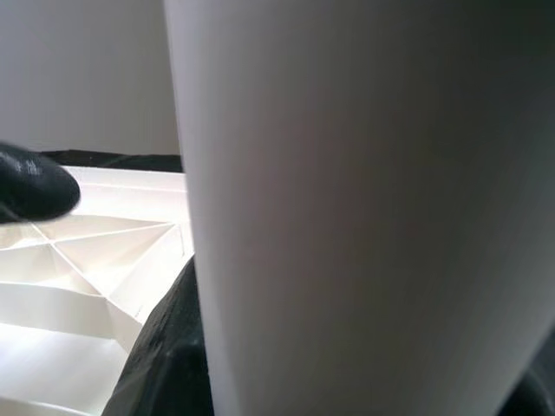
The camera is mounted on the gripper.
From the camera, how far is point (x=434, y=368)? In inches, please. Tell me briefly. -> The camera is separated from point (x=434, y=368) by 2.4in.
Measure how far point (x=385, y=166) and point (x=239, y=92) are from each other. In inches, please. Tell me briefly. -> The estimated distance from point (x=239, y=92) to point (x=385, y=166) is 0.9in.
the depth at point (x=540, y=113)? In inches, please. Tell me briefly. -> The camera is separated from point (x=540, y=113) by 1.7in.
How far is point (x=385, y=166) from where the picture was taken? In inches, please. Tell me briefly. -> The estimated depth of point (x=385, y=166) from the camera is 1.8in.
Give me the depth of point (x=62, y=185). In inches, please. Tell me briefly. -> Point (x=62, y=185) is at a depth of 3.9in.
